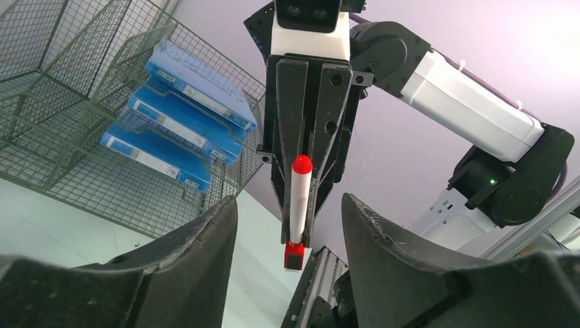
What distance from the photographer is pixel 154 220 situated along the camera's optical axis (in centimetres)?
48.5

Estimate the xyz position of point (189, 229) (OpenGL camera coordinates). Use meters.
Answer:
(-0.034, -0.021, -0.096)

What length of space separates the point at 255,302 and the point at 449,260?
48.0 centimetres

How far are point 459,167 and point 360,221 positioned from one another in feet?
1.24

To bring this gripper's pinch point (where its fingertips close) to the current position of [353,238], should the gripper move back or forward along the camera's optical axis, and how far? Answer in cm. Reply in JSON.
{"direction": "back", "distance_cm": 3.1}

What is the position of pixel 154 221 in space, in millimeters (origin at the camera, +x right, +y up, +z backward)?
(-226, -92, -483)

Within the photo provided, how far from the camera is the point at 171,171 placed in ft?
1.44

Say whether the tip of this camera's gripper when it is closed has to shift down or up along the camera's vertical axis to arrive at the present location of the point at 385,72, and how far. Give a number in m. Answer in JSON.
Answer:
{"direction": "up", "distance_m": 0.107}

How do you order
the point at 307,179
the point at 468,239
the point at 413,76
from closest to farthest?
1. the point at 307,179
2. the point at 413,76
3. the point at 468,239

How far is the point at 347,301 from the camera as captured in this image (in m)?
0.46

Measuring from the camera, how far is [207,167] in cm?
47.0

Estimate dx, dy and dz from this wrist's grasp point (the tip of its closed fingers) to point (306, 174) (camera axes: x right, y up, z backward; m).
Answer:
(0.009, 0.013, 0.004)

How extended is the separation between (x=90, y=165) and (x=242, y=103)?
0.28 meters

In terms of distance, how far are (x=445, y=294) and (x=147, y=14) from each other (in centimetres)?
82.5

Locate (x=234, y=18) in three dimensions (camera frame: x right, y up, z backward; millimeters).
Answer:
(-141, 367, -728)

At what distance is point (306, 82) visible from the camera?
0.20 m

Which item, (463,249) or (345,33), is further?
(463,249)

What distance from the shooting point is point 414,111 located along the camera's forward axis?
68.2 cm

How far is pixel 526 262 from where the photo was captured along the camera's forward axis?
36mm

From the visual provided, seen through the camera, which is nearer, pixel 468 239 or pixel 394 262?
pixel 394 262

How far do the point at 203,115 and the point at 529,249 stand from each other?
0.77 meters

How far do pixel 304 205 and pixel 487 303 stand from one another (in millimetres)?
124

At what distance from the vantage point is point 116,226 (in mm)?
428

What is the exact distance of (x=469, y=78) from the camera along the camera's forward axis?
309mm

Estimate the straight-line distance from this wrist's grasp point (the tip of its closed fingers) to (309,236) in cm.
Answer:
4.9

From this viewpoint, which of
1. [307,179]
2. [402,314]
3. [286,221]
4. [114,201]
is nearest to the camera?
[402,314]
